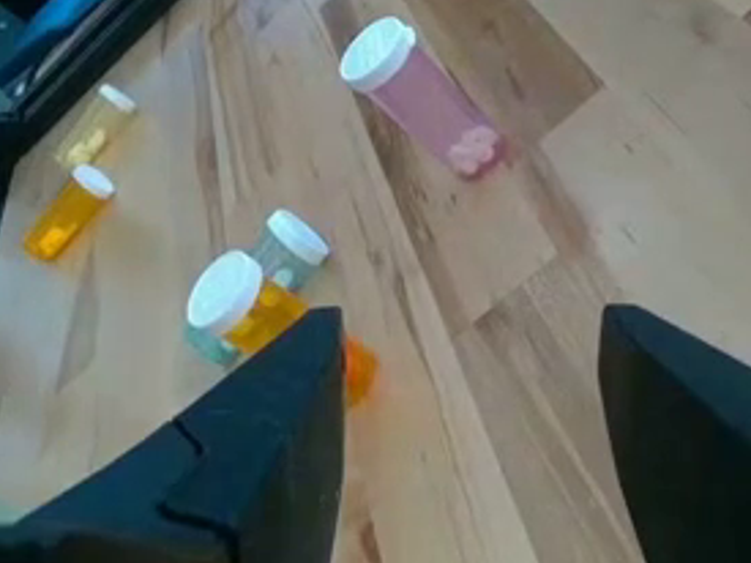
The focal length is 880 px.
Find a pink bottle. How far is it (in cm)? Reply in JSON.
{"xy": [394, 69], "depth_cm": 28.5}
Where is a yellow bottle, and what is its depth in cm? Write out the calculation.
Position in the image: (91, 189)
Endpoints: (39, 257), (100, 174)
Apparent span = sqrt((100 - 39)^2 + (257 - 174)^2) = 103 px
Physical span: about 6.6 cm
Depth = focal length * physical span / apparent span = 880 * 6.6 / 103 = 56.4 cm
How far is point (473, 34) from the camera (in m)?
0.375
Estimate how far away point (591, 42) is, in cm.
31.9
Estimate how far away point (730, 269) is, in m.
0.226
